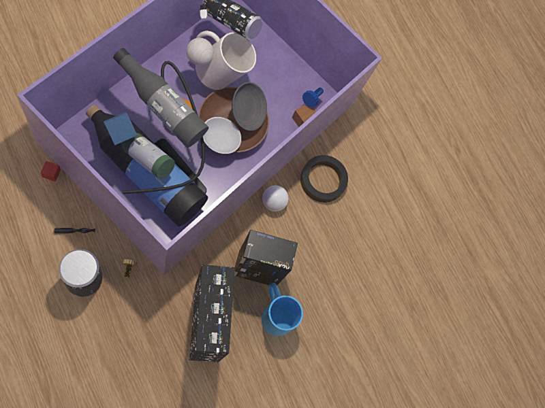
Please estimate how far the bottle at pixel column 149, row 156 lies from point column 181, row 226.
(A) 0.07 m
(B) 0.35 m
(C) 0.20 m
(D) 0.11 m
C
Please estimate how far point column 210, row 150 lies from the bowl at pixel column 249, row 106.
(A) 0.13 m
(B) 0.27 m
A
Please estimate how far point column 529, row 154 lies from point column 37, row 351.
(A) 0.29 m
(B) 1.21 m
(C) 0.59 m
B
Please estimate how far point column 85, row 379 lies from point column 338, row 333.
(A) 1.14 m
(B) 0.52 m
B
Work out whether the bowl at pixel column 249, row 106 or the bottle at pixel column 149, row 156 is the more distant one.
(A) the bowl
(B) the bottle
A
Need the closer of point column 529, row 154 and point column 37, row 351 to the camera.
(A) point column 529, row 154
(B) point column 37, row 351
B
